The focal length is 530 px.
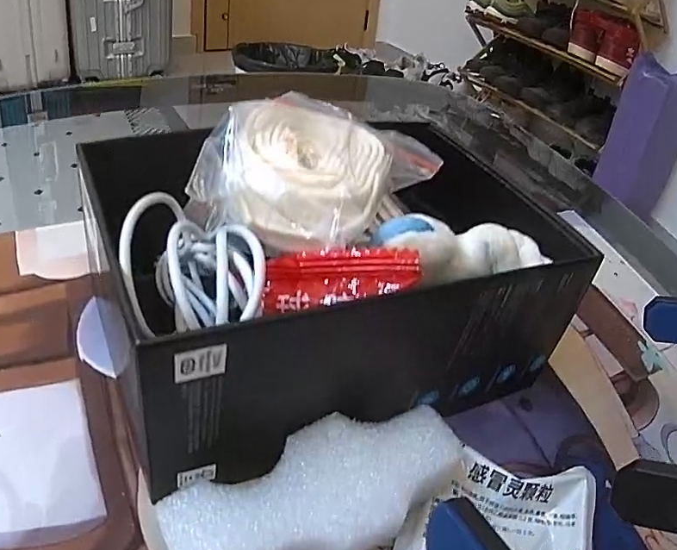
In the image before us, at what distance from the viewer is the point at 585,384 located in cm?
24.5

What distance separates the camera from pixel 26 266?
0.753 feet

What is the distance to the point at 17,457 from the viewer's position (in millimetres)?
149

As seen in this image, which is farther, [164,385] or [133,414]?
[133,414]

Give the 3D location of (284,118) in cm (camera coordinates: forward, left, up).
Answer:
(18.5, 1.7, 5.6)

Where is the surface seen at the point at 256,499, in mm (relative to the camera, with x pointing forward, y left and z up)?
(134, 21, -61)

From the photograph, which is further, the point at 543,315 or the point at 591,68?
the point at 591,68

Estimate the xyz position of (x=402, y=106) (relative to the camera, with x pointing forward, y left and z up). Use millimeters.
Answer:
(570, -78, 187)

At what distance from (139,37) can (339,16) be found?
3.925ft

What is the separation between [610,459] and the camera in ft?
0.686

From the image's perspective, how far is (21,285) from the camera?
0.218 meters

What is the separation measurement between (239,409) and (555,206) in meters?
0.355

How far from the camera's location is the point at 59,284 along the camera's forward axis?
8.81 inches

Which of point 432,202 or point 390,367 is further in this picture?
point 432,202

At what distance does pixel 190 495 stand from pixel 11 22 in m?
1.786

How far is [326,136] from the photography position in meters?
0.192

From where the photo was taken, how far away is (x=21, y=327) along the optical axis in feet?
0.645

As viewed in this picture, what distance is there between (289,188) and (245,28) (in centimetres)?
241.5

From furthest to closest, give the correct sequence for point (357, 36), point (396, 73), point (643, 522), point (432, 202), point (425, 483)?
point (357, 36), point (396, 73), point (432, 202), point (425, 483), point (643, 522)

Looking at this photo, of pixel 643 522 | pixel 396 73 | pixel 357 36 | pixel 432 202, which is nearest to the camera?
pixel 643 522

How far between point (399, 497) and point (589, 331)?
19.5cm

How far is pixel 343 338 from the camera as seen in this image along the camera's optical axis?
13.9 cm

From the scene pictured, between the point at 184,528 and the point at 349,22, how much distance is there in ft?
8.901
